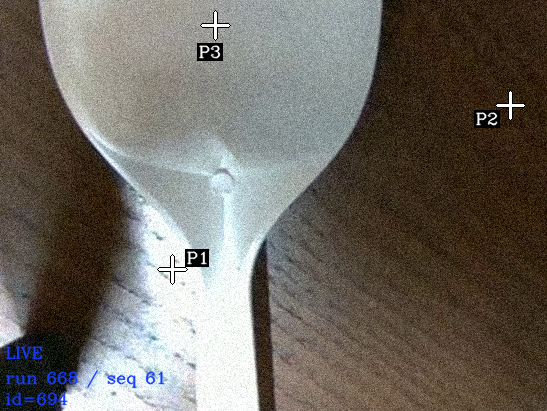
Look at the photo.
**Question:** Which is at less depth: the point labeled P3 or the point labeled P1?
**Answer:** the point labeled P3

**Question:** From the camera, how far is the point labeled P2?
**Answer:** 0.073 meters

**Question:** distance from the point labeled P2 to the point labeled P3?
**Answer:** 0.038 meters

